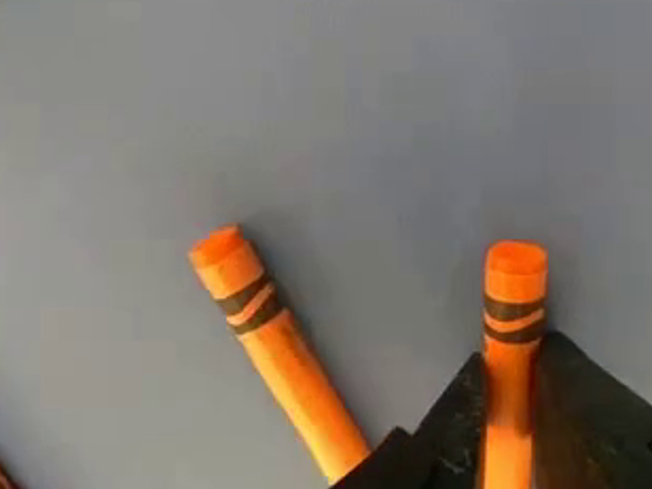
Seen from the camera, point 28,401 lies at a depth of 12.7 cm.
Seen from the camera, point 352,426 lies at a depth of 11.2 cm.
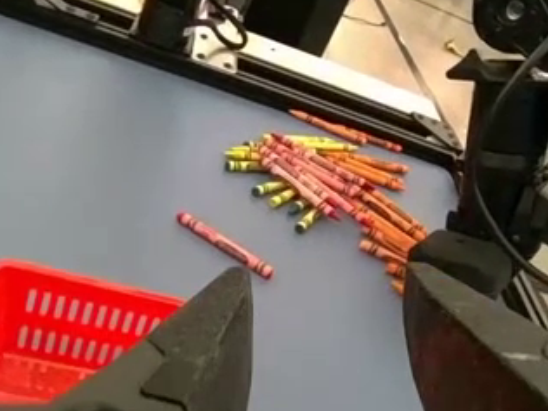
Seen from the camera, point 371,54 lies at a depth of 337.8 cm.
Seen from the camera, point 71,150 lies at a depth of 44.2 cm.
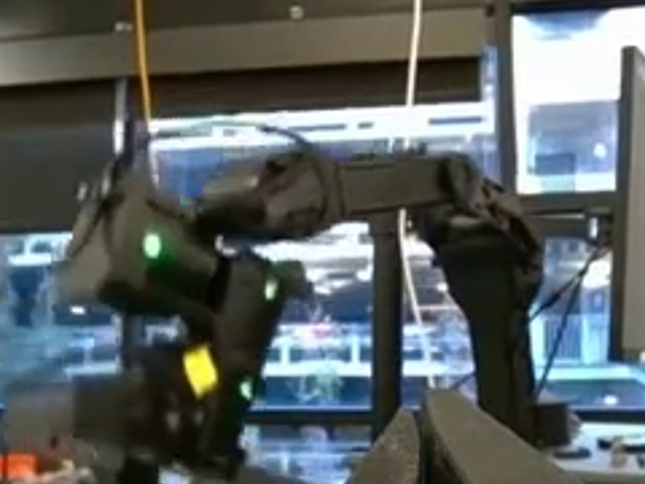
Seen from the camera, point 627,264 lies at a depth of 98.5 cm.
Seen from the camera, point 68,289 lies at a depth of 46.2 cm.
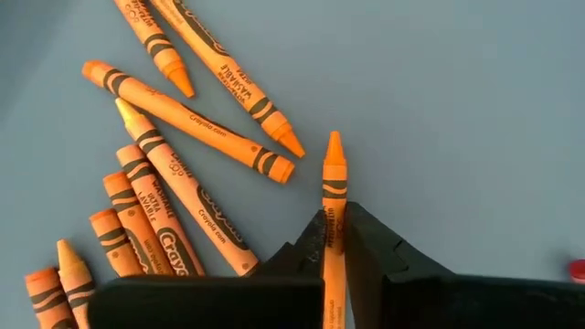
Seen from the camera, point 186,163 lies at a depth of 11.0 cm.
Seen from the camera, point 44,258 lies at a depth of 11.1 cm.
